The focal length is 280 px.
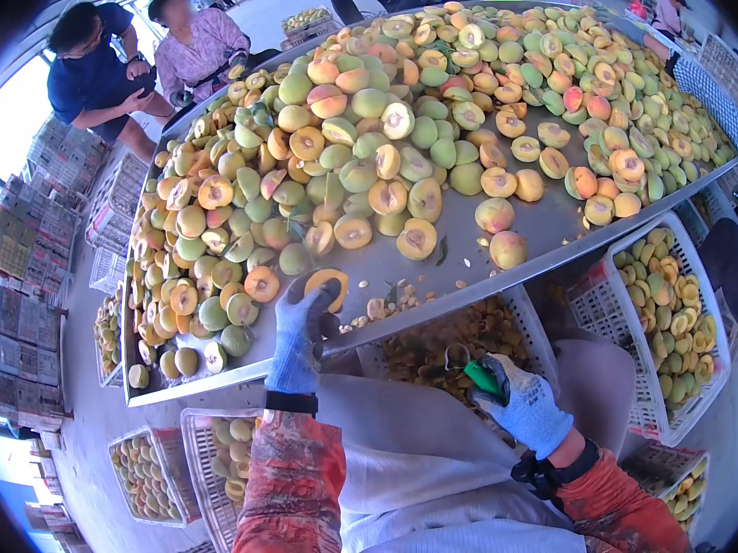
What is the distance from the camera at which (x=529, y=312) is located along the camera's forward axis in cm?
48.3

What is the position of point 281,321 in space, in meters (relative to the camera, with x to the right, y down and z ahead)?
(-0.103, 0.052, 0.317)

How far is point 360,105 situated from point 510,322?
0.548 metres

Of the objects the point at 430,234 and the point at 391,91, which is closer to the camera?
the point at 430,234

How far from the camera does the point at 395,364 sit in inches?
26.03

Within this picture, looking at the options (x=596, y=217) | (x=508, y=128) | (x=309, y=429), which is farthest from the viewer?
(x=508, y=128)

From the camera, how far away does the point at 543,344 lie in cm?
46.0

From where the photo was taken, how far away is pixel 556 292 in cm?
72.5

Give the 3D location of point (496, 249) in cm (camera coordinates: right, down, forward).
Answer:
(18.9, -4.1, 39.1)

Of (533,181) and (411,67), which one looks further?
(411,67)

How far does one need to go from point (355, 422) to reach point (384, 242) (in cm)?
29.1

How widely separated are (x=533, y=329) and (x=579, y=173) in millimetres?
312

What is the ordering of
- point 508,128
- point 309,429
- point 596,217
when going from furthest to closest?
point 508,128, point 596,217, point 309,429

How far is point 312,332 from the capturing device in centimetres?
31.1

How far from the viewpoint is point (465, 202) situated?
0.457 metres

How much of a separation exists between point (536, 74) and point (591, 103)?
0.467 feet

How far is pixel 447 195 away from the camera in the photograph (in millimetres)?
470

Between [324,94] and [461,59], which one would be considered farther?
[461,59]

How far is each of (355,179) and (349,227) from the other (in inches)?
3.09

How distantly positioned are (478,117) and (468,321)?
0.431 metres

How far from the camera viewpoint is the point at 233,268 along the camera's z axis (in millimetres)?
510

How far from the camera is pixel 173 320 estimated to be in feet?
1.712

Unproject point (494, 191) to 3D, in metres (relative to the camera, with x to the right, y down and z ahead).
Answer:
(0.202, -0.139, 0.414)
